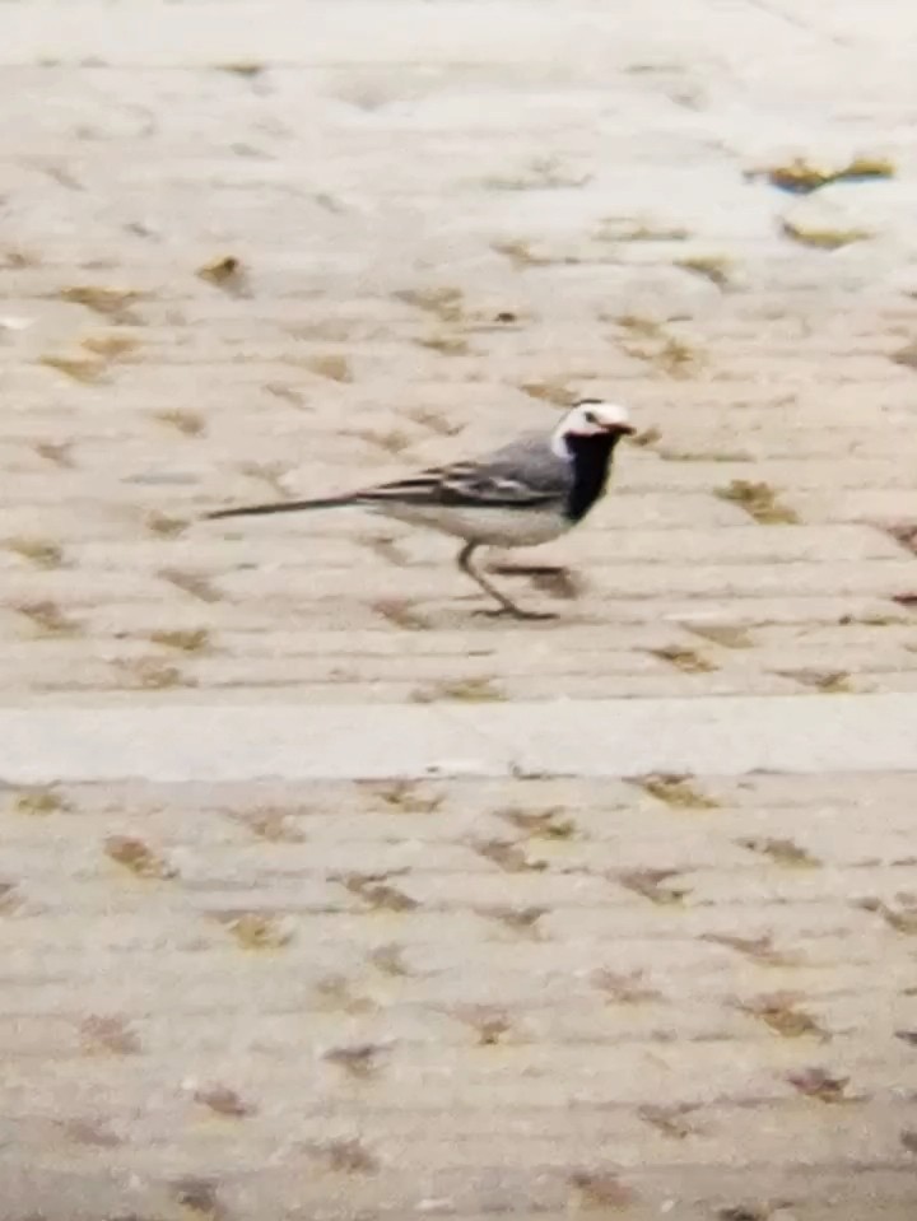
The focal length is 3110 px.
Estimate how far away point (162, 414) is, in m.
1.264
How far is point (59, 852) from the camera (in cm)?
115.3
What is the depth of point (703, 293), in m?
1.316
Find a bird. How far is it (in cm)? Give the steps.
Pixel: (496, 490)
Edge pixels: (205, 517), (633, 429)
Span in the image = √((633 − 205)² + (517 − 429)²) = 437 px
Actual span ≈ 17.3 cm
Depth = focal length × actual span / span in the image = 3110 × 17.3 / 437 = 123.1 cm
